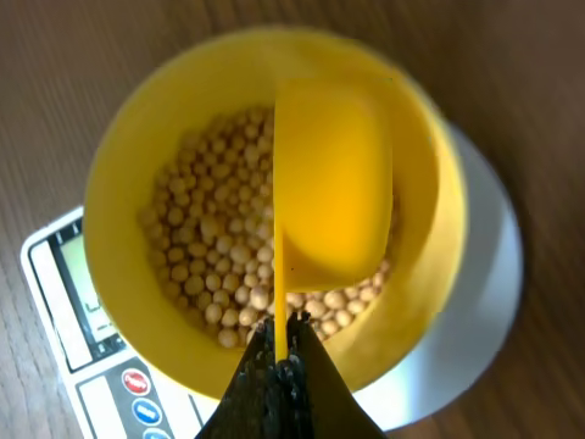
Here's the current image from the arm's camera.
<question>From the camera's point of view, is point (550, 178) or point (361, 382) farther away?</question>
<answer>Point (550, 178)</answer>
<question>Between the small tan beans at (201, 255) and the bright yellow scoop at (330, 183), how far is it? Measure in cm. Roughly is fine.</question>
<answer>7 centimetres</answer>
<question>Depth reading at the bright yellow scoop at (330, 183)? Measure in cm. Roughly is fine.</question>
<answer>10 centimetres</answer>
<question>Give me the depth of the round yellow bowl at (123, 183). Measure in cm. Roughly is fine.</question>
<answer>14 centimetres</answer>
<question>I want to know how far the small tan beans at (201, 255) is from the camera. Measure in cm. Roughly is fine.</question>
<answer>15 centimetres</answer>
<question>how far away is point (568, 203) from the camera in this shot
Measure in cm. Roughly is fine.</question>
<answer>20 centimetres</answer>
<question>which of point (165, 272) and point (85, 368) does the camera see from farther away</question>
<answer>Point (85, 368)</answer>
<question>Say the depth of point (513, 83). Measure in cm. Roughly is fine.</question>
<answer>21 centimetres</answer>
